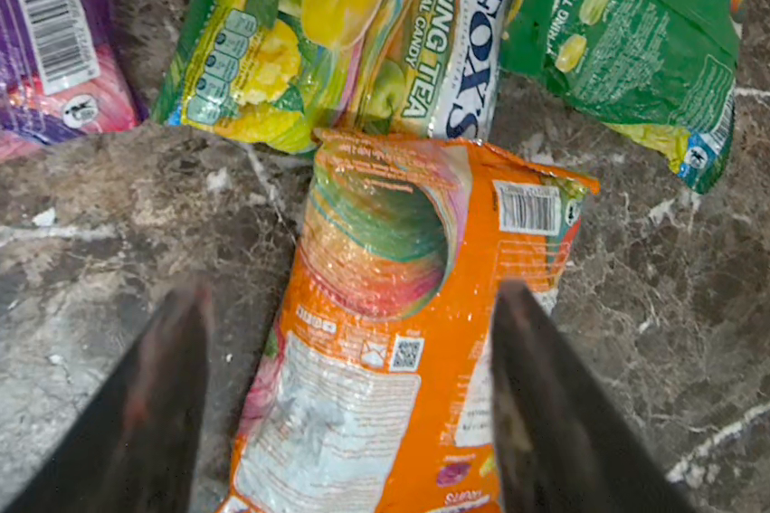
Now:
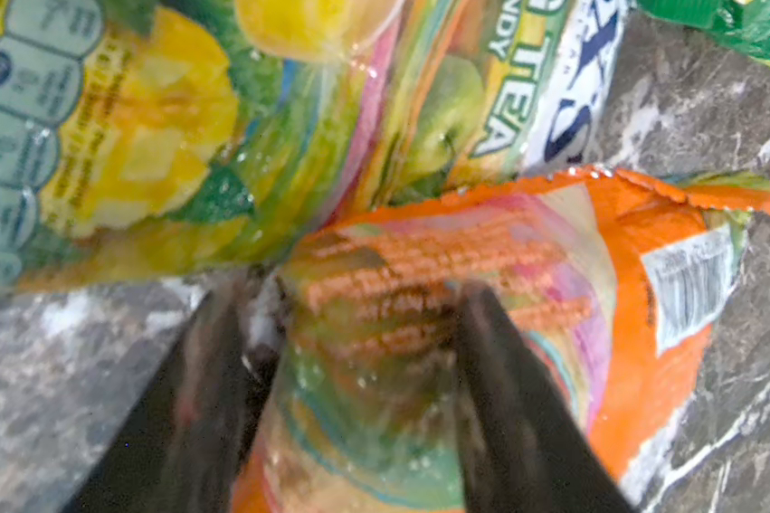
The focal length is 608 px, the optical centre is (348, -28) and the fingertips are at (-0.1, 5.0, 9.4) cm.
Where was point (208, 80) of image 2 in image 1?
[290, 47]
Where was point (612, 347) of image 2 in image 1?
[468, 210]
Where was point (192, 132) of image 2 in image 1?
[283, 67]
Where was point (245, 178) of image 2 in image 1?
[301, 93]
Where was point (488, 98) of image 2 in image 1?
[407, 85]
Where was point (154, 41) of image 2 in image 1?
[273, 32]
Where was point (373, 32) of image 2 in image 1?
[352, 41]
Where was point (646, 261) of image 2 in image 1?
[495, 183]
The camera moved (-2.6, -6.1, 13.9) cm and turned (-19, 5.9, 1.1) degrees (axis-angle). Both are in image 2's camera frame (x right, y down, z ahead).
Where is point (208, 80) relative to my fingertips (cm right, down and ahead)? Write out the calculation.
Match in image 1: (290, 47)
Lens distortion: small
Without the rotation = (290, 47) rotated by (19, -5.9, -1.1) degrees = (224, -156)
Disparity in y = -156 - 80 = -236 px
Pixels from centre = -156 - (-28) = -128 px
Depth = (focal length × move down - pixels from centre × move ahead) / disparity = (608 × (-6.1) - (-128) × 13.9) / (-236) = (-3708.8 - (-1779.2)) / (-236) = -1929.6 / (-236) = 8.2 cm
Right of the camera = (x - centre x) × depth / focal length = (208 - 348) × 8.2 / 608 = -1.9 cm
Down from the camera = (y - centre y) × depth / focal length = (80 - (-28)) × 8.2 / 608 = 1.5 cm
From the fingertips = (right, down, depth) - fingertips = (-1.9, 1.5, 8.2) - (-0.1, 5.0, 9.4) = (-1.8, -3.5, -1.2) cm
Between the fingers? no
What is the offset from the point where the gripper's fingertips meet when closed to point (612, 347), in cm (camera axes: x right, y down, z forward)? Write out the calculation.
Match in image 1: (468, 210)
Lens distortion: small
Without the rotation = (468, 210) rotated by (19, -5.9, -1.1) degrees = (400, -6)
Disparity in y = -6 - 347 = -353 px
Pixels from centre = -6 - (-28) = 22 px
Depth = (focal length × move down - pixels from centre × move ahead) / disparity = (608 × (-6.1) - 22 × 13.9) / (-353) = (-3708.8 - 305.8) / (-353) = -4014.6 / (-353) = 11.4 cm
Right of the camera ≈ 4.9 cm
Down from the camera ≈ 6.6 cm
From the fingertips = (right, down, depth) - fingertips = (4.9, 6.6, 11.4) - (-0.1, 5.0, 9.4) = (5.0, 1.6, 2.0) cm
Between the fingers? no
